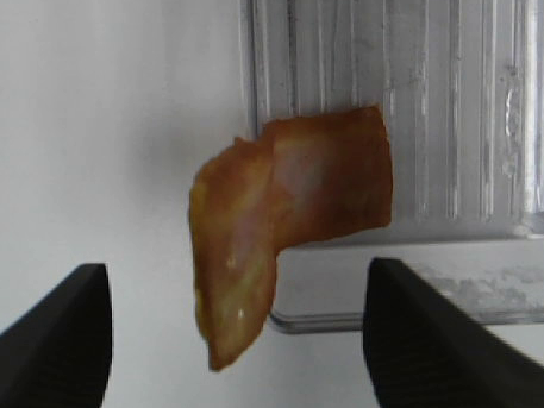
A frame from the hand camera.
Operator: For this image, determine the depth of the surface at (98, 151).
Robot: 20.1 cm
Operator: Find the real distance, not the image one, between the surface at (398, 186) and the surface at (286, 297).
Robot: 5.7 cm
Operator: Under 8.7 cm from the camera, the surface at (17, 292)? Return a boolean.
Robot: False
